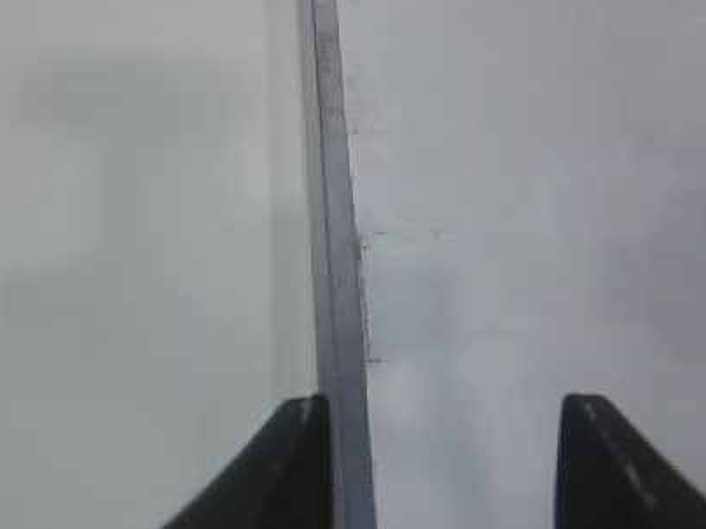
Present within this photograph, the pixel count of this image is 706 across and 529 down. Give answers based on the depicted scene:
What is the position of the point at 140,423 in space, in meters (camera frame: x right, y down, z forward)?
(-0.074, 0.055, 0.312)

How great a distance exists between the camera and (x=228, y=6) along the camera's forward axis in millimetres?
400

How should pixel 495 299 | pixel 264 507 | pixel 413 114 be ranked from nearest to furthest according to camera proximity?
pixel 264 507, pixel 495 299, pixel 413 114

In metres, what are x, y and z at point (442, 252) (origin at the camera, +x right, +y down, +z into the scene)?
(0.036, -0.005, 0.341)

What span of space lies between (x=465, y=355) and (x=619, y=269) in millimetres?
74

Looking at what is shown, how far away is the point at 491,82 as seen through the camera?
38.1 cm

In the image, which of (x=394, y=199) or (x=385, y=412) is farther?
(x=394, y=199)

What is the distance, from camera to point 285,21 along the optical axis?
1.303 feet

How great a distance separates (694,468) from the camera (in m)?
0.303

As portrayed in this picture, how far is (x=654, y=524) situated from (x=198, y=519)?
0.044 m

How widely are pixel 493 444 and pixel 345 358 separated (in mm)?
62

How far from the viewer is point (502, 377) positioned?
0.317m

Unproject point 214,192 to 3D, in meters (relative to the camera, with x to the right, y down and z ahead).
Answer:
(-0.056, -0.029, 0.355)

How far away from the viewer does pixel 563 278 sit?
0.336 m

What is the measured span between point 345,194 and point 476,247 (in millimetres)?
58

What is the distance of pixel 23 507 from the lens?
29.9 cm

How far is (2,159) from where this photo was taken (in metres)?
0.360

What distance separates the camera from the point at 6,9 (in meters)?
0.397

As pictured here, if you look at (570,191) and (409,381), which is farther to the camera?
(570,191)

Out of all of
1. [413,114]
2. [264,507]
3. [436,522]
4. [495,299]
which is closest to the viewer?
[264,507]

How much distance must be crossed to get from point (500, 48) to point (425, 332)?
0.483 ft

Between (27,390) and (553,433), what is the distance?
186 millimetres
